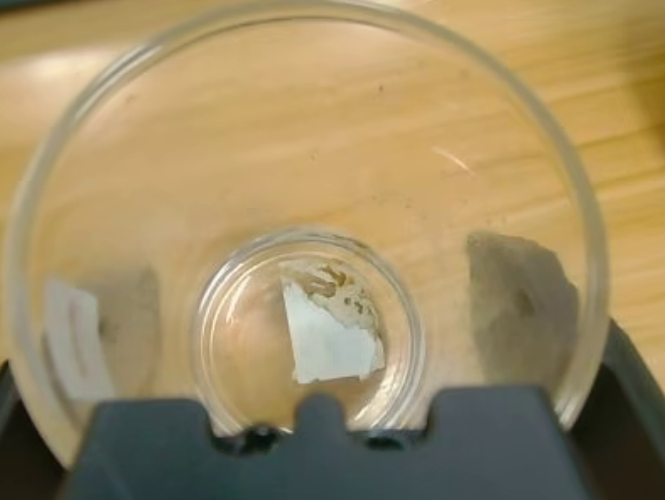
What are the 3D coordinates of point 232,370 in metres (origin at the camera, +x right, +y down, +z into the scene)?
(-0.028, 0.033, 0.135)

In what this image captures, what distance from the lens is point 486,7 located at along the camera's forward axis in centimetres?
18.9

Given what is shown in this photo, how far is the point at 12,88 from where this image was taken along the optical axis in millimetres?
162

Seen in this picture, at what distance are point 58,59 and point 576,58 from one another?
0.577 ft

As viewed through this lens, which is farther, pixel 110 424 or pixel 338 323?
pixel 338 323

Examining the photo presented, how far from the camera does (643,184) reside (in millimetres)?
171

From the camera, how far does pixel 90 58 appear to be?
168mm

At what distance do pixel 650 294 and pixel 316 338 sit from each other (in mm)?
104

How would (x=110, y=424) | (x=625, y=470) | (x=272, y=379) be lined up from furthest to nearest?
(x=272, y=379)
(x=625, y=470)
(x=110, y=424)

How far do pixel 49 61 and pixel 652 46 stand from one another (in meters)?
0.208

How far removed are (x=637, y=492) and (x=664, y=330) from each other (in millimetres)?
96

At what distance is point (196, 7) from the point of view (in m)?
0.179

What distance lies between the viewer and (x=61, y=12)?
6.81 inches

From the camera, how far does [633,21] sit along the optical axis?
0.192m

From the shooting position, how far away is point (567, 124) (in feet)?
0.577

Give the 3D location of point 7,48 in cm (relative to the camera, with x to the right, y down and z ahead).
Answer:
(-10.8, -6.7, 16.7)

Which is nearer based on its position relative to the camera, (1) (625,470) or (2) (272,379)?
(1) (625,470)

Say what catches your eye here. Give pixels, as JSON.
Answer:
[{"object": "glass", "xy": [304, 218]}]
